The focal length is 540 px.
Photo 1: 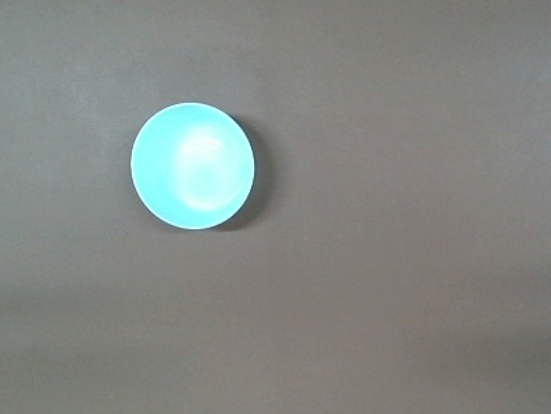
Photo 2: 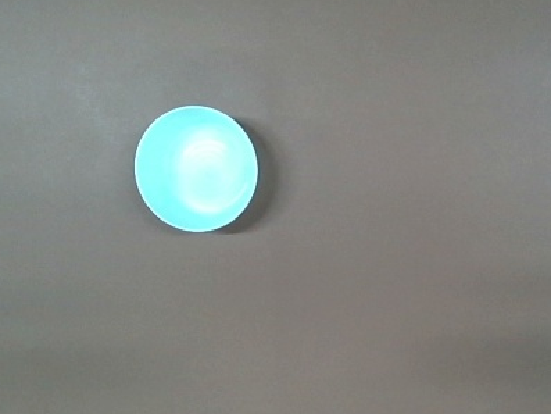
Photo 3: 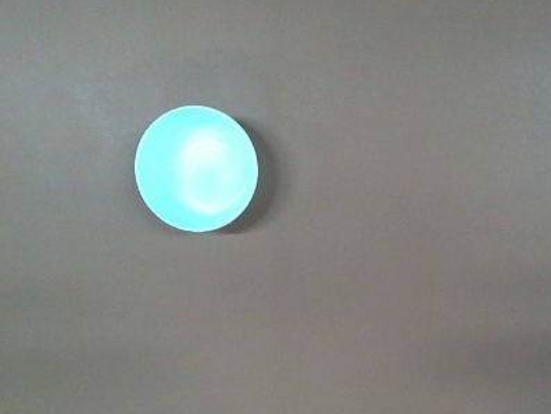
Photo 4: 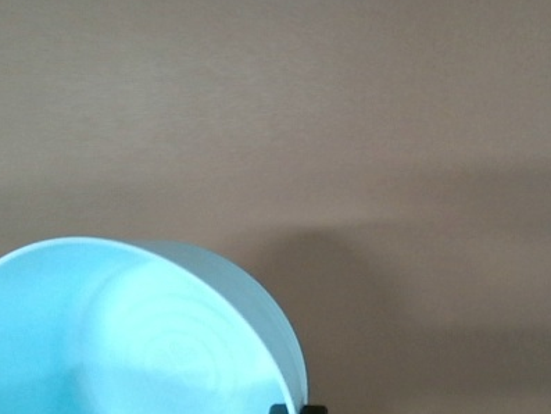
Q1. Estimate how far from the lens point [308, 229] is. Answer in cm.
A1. About 25.3 cm.

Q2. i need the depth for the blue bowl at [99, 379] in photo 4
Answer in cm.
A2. About 20.4 cm.

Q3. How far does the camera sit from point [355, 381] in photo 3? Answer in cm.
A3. About 55.9 cm.

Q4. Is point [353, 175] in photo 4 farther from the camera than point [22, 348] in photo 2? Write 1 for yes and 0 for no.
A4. 0

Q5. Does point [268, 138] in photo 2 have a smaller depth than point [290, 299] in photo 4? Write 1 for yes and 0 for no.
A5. 0

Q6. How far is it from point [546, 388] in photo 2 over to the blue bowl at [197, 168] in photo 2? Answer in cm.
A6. About 43.1 cm.

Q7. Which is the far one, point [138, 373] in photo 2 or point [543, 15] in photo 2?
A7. Point [138, 373] in photo 2.

